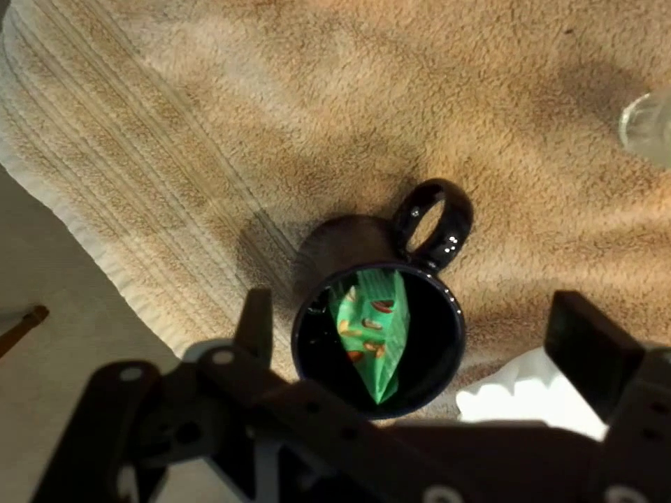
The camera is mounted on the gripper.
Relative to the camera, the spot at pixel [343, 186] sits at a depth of 12.3 inches.
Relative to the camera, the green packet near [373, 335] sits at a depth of 10.5 inches.
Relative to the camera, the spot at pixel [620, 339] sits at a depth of 5.1 inches.
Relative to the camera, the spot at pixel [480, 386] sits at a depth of 11.7 inches.
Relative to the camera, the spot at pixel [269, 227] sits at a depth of 12.6 inches.
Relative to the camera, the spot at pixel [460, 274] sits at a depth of 13.1 inches.
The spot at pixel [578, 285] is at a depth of 13.4 inches.
